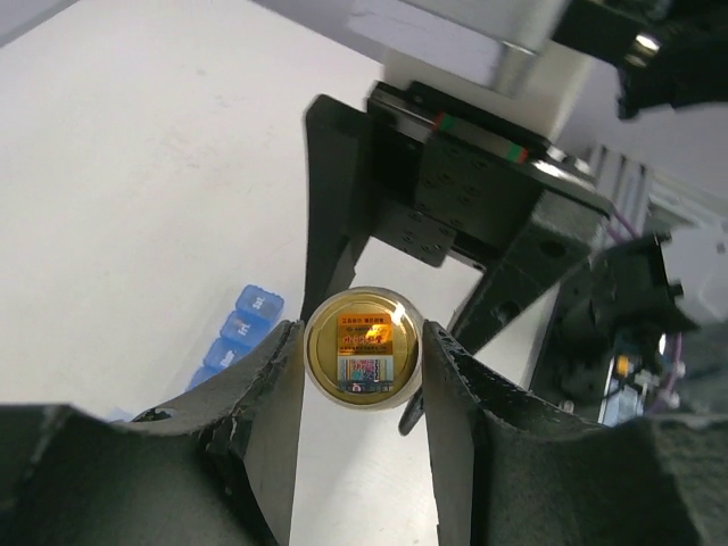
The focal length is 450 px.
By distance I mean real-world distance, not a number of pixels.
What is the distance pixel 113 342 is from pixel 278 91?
35.8 cm

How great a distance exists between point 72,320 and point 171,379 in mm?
107

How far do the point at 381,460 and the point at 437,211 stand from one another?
279 millimetres

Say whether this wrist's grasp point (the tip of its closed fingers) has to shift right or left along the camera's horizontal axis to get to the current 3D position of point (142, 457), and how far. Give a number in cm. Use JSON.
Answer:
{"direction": "left", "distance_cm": 1.7}

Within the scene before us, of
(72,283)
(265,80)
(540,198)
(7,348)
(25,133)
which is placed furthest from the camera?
(265,80)

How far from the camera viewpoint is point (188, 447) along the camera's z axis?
0.04m

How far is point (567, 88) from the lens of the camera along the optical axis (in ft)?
0.39

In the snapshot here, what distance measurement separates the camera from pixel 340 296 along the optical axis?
15.2cm

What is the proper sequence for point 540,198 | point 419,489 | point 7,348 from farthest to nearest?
point 7,348 > point 540,198 > point 419,489

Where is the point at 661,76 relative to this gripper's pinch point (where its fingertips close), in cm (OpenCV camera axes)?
(11.2, -9.4, 1.7)

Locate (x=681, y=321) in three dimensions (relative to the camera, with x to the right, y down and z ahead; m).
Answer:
(0.243, 0.034, 0.338)

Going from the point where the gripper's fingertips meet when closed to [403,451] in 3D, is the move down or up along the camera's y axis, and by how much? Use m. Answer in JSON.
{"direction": "down", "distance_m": 0.134}

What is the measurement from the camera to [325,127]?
5.60 inches

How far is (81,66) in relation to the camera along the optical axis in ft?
1.74

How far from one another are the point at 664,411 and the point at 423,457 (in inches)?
19.27

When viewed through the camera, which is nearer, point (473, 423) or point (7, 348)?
point (473, 423)

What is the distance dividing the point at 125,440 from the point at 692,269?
38.8 cm

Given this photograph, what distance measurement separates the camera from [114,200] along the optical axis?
1.496 feet

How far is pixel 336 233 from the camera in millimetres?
172

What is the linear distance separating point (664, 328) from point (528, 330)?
0.14m

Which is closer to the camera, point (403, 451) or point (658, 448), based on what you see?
point (658, 448)

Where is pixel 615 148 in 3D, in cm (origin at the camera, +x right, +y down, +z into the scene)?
(34.7, -17.8, 61.0)

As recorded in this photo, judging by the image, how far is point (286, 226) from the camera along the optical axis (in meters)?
0.47

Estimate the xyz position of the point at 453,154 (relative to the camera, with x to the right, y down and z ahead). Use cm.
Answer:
(2.8, -3.9, 14.2)

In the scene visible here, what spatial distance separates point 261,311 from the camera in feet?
1.33

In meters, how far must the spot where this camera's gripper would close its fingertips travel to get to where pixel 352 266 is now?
0.06

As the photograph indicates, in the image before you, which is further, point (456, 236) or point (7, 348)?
point (7, 348)
